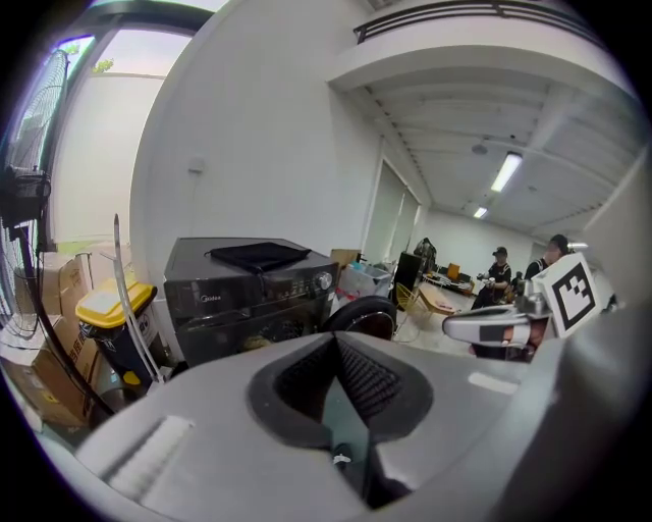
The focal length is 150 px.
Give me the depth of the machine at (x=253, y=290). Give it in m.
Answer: 0.377 metres.
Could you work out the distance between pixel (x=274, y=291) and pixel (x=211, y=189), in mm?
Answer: 831 millimetres.
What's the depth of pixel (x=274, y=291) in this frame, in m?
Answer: 0.425 metres.
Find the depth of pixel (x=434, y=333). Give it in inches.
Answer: 76.9 inches.
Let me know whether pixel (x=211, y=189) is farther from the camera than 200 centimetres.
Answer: No.
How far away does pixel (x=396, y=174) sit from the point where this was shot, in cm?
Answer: 261.7 centimetres.
